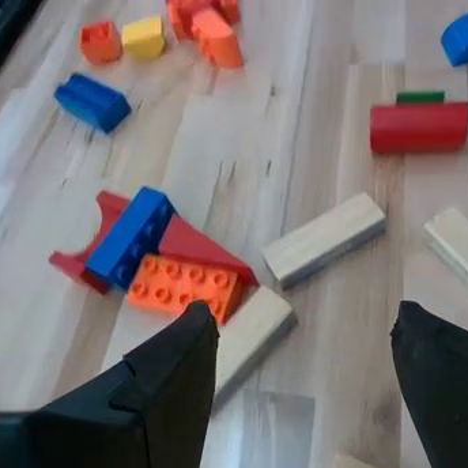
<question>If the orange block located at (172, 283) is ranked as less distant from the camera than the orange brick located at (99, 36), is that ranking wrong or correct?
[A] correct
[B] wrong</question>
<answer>A</answer>
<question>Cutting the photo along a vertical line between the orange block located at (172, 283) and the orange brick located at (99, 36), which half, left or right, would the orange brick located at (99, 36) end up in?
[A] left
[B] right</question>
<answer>A</answer>
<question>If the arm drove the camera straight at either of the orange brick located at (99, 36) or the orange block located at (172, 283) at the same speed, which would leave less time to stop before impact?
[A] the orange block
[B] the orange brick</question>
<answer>A</answer>
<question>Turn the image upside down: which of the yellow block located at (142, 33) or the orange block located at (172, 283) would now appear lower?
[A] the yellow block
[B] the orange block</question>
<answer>A</answer>
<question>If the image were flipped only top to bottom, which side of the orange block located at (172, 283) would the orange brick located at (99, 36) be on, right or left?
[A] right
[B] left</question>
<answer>B</answer>
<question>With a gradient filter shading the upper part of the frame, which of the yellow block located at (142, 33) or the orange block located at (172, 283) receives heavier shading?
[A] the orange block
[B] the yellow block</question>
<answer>B</answer>
